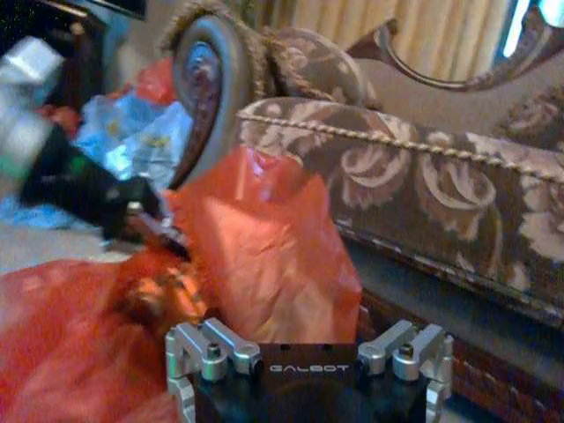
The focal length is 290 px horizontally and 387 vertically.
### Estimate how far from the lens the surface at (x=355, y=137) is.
62.1 centimeters

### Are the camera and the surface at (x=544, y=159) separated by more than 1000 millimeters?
no

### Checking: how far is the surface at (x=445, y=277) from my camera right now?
55.0 centimeters

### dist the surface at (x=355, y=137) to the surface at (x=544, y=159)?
32.7 centimeters

